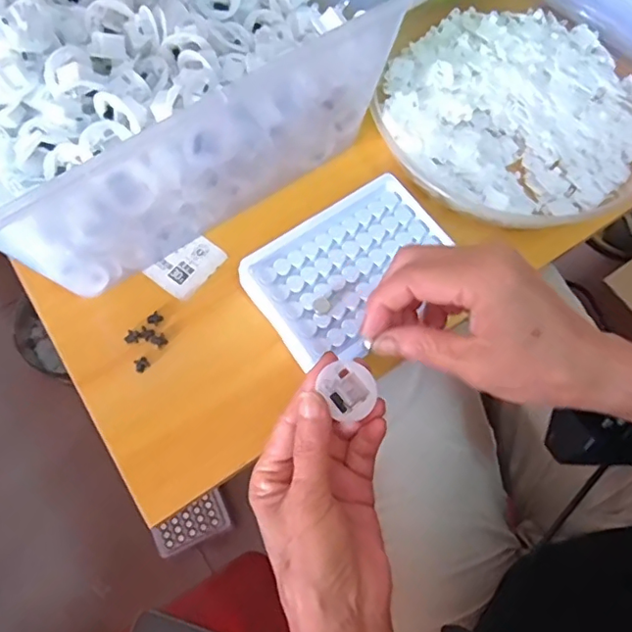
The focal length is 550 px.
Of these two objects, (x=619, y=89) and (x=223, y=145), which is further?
(x=619, y=89)

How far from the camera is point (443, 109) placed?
1.414ft

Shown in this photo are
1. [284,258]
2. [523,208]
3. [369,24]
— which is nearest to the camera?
[369,24]

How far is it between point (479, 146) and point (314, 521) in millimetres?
312

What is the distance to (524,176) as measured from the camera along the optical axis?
430 mm

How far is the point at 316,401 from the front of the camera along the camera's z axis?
277 mm

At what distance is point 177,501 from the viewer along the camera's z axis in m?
0.340

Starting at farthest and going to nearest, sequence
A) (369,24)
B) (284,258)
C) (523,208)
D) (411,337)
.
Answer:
(523,208) > (284,258) > (369,24) > (411,337)

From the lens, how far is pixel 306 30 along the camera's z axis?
1.267 feet

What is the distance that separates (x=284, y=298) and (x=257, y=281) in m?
0.023

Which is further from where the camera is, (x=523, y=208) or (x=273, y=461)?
(x=523, y=208)

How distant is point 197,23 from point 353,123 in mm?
129

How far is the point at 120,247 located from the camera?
1.166ft

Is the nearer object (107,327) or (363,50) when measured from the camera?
(363,50)

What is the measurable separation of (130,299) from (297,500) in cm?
20.0

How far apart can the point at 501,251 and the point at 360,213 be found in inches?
5.88

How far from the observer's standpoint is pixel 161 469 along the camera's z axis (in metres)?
0.347

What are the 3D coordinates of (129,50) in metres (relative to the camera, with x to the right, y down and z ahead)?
(-0.125, -0.178, 0.364)

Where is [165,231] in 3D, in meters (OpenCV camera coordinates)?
(-0.103, -0.057, 0.373)

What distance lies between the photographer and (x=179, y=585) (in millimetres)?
749

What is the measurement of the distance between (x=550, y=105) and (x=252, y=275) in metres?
0.283

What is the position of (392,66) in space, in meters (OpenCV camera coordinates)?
(0.063, -0.207, 0.452)

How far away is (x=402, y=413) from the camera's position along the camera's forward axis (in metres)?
0.396
